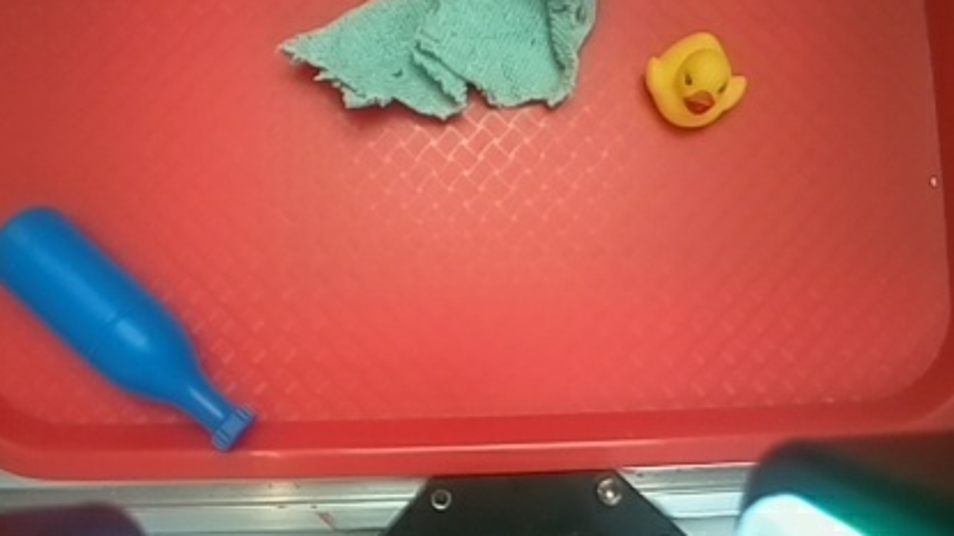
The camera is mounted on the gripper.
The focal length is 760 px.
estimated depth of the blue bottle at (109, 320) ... 256 millimetres
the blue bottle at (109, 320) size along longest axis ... 112 millimetres
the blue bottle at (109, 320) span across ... 31 millimetres
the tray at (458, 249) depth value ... 282 millimetres
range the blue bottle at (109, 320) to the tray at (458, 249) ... 125 millimetres
